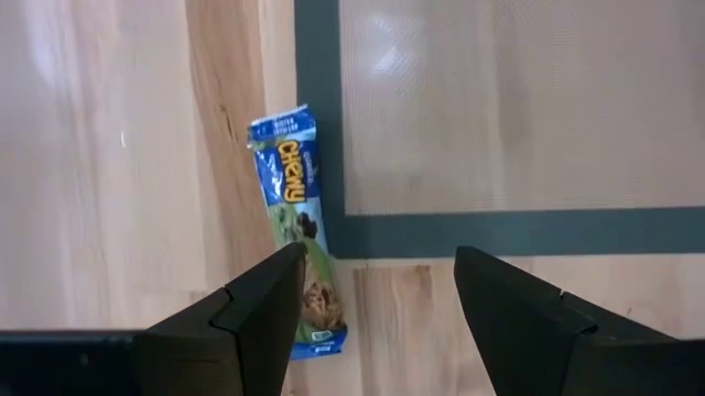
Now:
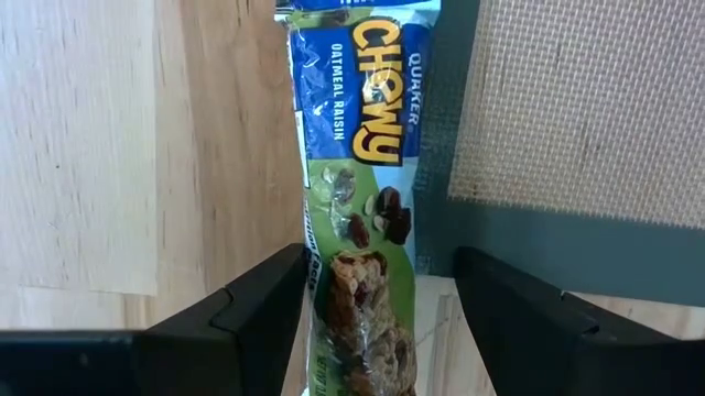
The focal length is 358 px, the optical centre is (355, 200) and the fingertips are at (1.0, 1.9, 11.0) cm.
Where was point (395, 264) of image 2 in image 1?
[312, 248]
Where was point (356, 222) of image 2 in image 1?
[290, 231]
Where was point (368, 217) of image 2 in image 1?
[295, 227]
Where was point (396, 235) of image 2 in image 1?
[309, 234]
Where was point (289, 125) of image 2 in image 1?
[259, 191]
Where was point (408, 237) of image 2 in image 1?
[317, 235]
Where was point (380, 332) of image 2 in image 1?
[310, 283]
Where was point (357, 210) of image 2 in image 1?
[289, 225]
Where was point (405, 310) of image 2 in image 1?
[324, 272]
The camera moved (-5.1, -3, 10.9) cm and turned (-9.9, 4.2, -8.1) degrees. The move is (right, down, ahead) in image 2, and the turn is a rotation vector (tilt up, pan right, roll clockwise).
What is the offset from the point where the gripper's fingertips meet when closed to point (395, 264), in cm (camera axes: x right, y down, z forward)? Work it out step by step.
In image 1: (312, 248)
Lens distortion: small
Without the rotation = (312, 248) rotated by (9.9, -4.2, 8.1) degrees = (283, 178)
Shift in x = 283 - 395 = -112 px
Pixels from centre = 283 - 355 = -72 px
Depth = (focal length * move right - pixels from centre * move ahead) / shift = (358 * (-5.1) - (-72) * 10.9) / (-112) = (-1825.8 - (-784.8)) / (-112) = -1041 / (-112) = 9.3 cm
Right of the camera = (x - centre x) * depth / focal length = (395 - 355) * 9.3 / 358 = 1.0 cm
Down from the camera = (y - centre y) * depth / focal length = (264 - 200) * 9.3 / 358 = 1.7 cm
From the fingertips = (right, down, depth) - fingertips = (1.0, 1.7, 9.3) - (1.0, 1.9, 11.0) = (0.0, -0.2, -1.7) cm
Between the fingers? yes
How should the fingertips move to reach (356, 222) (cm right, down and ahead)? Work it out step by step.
In image 1: (290, 231)
Lens distortion: small
Without the rotation = (290, 231) rotated by (9.9, -4.2, 8.1) degrees = (263, 158)
Shift in x = 263 - 356 = -93 px
Pixels from centre = 263 - 355 = -92 px
Depth = (focal length * move right - pixels from centre * move ahead) / shift = (358 * (-5.1) - (-92) * 10.9) / (-93) = (-1825.8 - (-1002.8)) / (-93) = -823 / (-93) = 8.8 cm
Right of the camera = (x - centre x) * depth / focal length = (356 - 355) * 8.8 / 358 = 0.0 cm
Down from the camera = (y - centre y) * depth / focal length = (222 - 200) * 8.8 / 358 = 0.5 cm
From the fingertips = (right, down, depth) - fingertips = (0.0, 0.5, 8.8) - (1.0, 1.9, 11.0) = (-1.0, -1.4, -2.2) cm
Between the fingers? no
